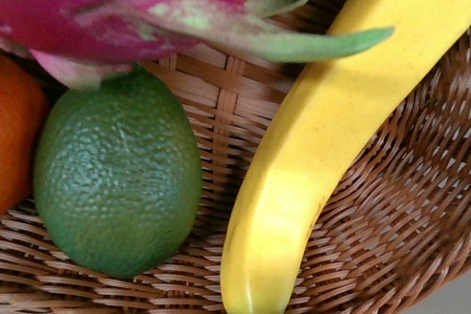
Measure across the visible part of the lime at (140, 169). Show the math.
Real size ≈ 6.3 cm
Endpoints: (35, 206), (198, 149)
Size in pixels = √((198 - 35)² + (206 - 149)²) = 173 px
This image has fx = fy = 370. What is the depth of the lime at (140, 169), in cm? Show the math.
Depth = focal length · real size / size in pixels = 370 · 6.3 / 173 = 13.5 cm
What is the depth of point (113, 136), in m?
0.12
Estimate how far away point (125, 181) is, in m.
0.13
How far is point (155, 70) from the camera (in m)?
0.16
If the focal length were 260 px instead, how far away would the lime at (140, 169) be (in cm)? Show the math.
Depth = focal length · real size / size in pixels = 260 · 6.3 / 173 = 9.5 cm
